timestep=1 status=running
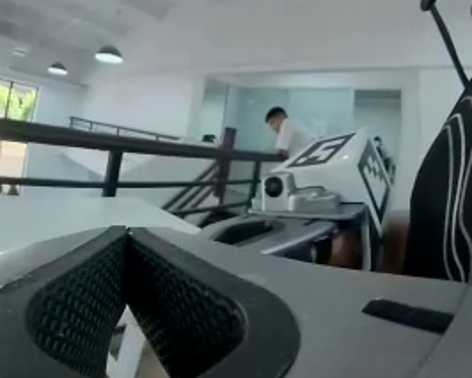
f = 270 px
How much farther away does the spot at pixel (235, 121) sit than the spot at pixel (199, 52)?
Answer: 179 centimeters.
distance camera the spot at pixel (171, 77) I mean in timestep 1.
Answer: 521 centimeters.
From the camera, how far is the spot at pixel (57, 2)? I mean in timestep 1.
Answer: 381 centimeters.
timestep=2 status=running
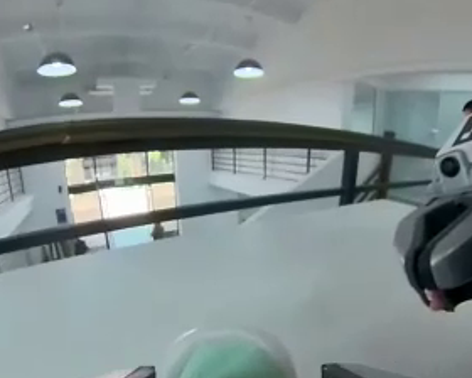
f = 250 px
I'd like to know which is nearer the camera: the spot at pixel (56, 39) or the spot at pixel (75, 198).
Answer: The spot at pixel (56, 39).
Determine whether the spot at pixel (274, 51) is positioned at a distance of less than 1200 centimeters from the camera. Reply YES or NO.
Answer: YES.
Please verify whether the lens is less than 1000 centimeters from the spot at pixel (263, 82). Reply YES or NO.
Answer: YES.
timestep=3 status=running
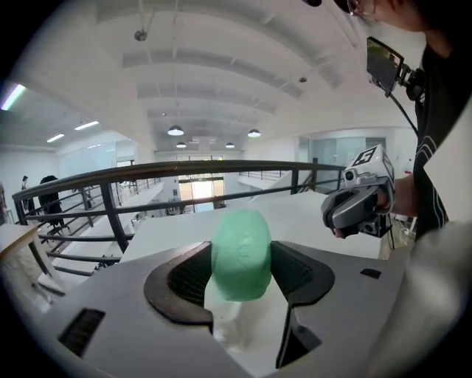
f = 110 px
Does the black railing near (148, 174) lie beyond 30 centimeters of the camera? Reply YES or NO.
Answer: YES.
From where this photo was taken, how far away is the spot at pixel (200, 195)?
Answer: 802 centimeters.
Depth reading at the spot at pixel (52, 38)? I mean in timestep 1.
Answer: 498 centimeters.
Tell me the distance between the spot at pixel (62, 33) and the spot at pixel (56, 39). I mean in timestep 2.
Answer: 29 centimeters.
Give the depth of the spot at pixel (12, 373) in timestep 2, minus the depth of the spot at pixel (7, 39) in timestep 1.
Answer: -397 centimeters.
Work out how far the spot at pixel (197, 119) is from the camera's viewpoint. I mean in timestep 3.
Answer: 498 centimeters.
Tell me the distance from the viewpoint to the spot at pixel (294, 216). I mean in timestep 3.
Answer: 51 centimeters.
